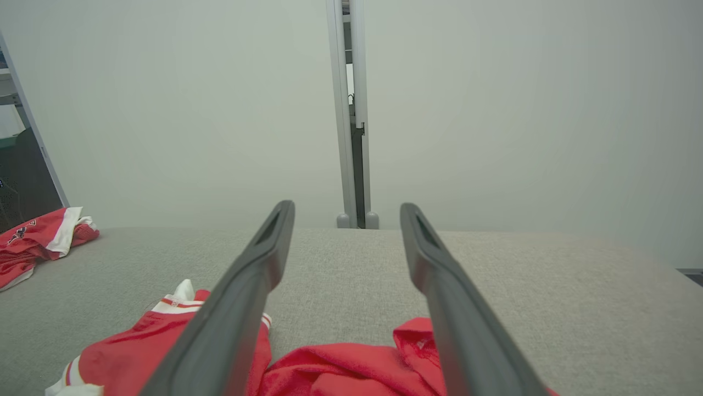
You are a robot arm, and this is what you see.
From where the picture was taken, the garment near column 340, row 368 is about 7.3 in away.
The z-distance from the camera to pixel column 421, row 177 is 28.7 in.
Pixel column 473, row 251 is more remote from the camera than pixel column 226, row 380 by 12.3 in.
The distance between the lens and pixel column 418, row 44 is 24.2 in.
Comparing pixel column 400, row 340 and pixel column 507, row 104, the more distant object is pixel column 507, row 104.
Pixel column 551, row 76 sits 23.5 in from the camera.
